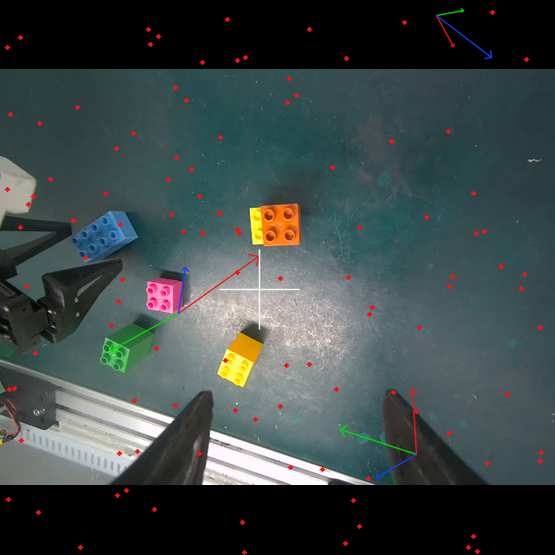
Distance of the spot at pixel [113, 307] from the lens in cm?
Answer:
I'd say 32.0 cm.
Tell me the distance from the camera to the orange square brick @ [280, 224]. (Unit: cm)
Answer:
Roughly 19.6 cm from the viewpoint.
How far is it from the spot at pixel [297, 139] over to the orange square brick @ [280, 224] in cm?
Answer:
Straight line: 9.9 cm.
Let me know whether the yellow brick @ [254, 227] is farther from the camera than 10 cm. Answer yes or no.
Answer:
Yes
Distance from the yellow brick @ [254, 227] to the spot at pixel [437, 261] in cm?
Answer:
Straight line: 18.6 cm.
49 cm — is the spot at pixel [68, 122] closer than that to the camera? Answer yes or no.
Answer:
Yes
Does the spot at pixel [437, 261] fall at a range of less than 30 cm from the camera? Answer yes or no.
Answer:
Yes
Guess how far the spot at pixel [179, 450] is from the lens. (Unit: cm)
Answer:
7.9 cm or so.
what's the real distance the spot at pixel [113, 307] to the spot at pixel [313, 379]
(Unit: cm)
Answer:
approx 27.3 cm
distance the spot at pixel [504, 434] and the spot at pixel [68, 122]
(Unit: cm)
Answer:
Somewhere around 59.9 cm.
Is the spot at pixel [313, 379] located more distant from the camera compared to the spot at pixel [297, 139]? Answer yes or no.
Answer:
Yes
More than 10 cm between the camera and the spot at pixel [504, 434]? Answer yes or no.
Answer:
Yes
